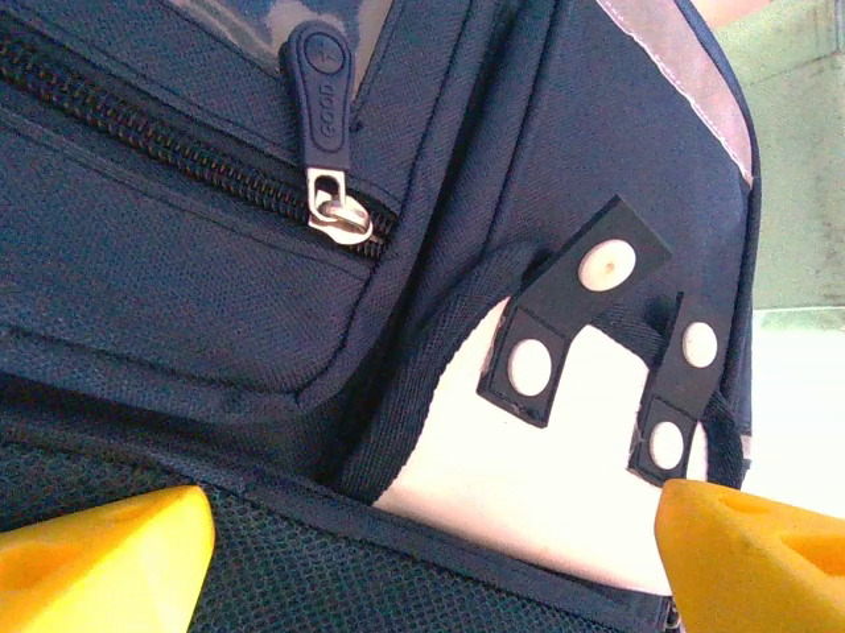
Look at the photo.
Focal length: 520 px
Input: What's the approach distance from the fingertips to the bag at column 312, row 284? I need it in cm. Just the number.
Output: 3.0
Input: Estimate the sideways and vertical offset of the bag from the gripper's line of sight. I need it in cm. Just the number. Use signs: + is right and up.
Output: (-2.5, +3.2)
